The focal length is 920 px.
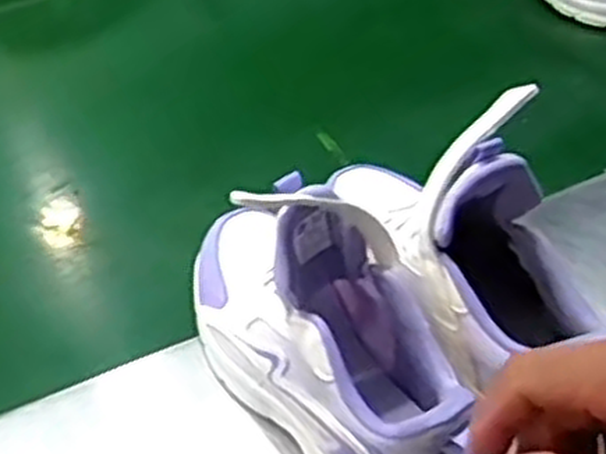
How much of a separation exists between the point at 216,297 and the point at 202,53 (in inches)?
13.95

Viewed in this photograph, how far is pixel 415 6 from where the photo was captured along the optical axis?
90.1 cm

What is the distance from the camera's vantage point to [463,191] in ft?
1.635

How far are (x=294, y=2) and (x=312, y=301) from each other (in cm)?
53.5

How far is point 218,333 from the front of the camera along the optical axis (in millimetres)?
578

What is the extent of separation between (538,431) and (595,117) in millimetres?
494

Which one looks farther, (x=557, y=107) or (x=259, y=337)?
(x=557, y=107)

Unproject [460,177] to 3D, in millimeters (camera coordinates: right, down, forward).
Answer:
(83, -27, 501)

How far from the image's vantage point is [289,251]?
0.499 metres

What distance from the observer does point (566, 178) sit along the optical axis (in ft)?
2.608

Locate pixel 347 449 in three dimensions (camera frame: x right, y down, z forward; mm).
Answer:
(22, 113, 480)

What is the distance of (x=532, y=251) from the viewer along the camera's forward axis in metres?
0.539

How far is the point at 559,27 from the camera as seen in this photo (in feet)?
2.852

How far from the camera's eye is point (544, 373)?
13.39 inches

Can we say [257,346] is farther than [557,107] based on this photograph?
No

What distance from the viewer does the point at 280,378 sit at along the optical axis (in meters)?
0.524

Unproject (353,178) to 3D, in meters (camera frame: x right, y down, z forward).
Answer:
(0.034, -0.033, 0.637)

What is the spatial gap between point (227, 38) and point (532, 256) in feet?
1.445

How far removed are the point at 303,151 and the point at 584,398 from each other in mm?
476

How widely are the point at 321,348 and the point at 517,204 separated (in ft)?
0.464
